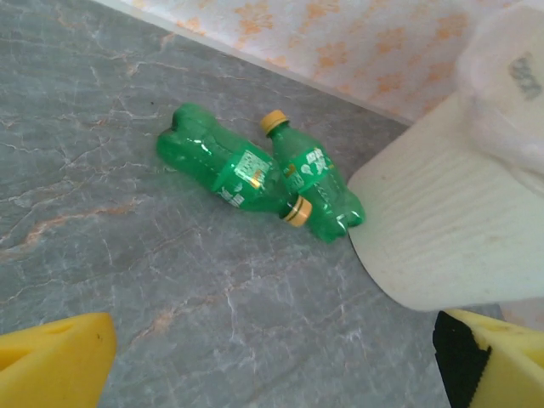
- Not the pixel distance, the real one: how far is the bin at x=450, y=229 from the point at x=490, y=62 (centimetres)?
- ~14.9 cm.
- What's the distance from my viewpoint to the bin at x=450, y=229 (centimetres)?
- ~31.6 cm.
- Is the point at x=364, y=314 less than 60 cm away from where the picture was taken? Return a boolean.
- True
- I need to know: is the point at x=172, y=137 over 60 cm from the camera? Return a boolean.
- False
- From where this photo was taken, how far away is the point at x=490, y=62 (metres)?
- ~0.276 m.
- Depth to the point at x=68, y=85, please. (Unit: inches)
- ~12.0 in.
